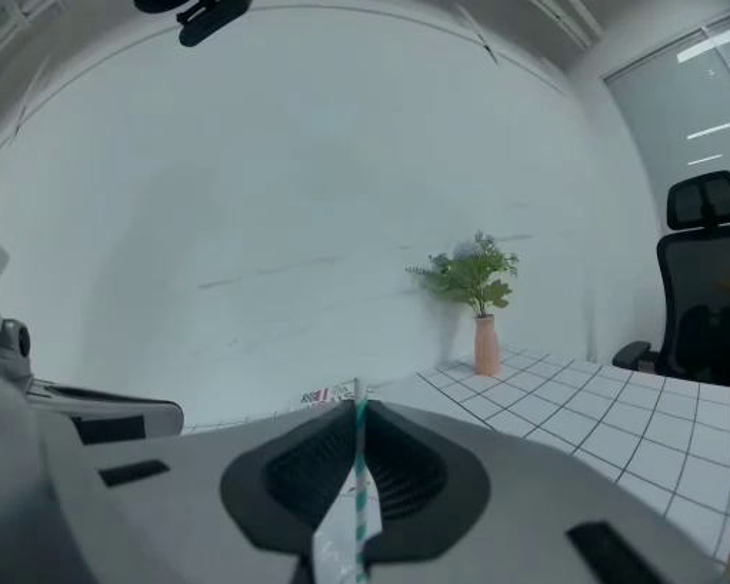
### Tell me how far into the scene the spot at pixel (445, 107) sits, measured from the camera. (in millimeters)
~595 millimeters

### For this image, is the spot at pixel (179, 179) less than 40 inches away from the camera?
yes

